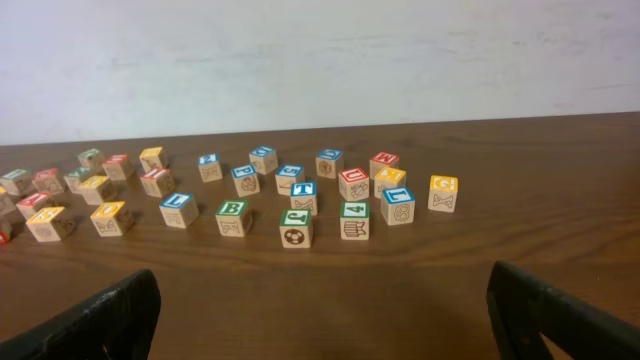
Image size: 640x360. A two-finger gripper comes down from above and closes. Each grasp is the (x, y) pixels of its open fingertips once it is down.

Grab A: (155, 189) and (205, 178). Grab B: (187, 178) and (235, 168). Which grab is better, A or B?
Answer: B

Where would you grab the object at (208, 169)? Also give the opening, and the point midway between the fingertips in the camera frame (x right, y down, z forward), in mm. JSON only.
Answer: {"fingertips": [[194, 177], [229, 169]], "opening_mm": 51, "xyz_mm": [-158, -8, 490]}

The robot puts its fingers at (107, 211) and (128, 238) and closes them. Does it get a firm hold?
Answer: Yes

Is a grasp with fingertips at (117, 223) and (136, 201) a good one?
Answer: No

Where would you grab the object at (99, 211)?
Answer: [[85, 231], [138, 227]]

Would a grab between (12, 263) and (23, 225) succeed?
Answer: No

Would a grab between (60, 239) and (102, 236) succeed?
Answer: No

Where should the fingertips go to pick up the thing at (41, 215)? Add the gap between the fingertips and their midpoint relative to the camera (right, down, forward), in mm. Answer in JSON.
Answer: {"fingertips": [[24, 235], [83, 227]], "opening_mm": 69, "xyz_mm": [-324, 65, 396]}

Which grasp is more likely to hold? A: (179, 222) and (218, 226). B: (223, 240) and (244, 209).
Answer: B

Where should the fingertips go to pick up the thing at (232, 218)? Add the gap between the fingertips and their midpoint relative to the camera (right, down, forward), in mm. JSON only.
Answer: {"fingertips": [[215, 223], [257, 224]], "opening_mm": 53, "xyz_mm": [-94, 54, 380]}

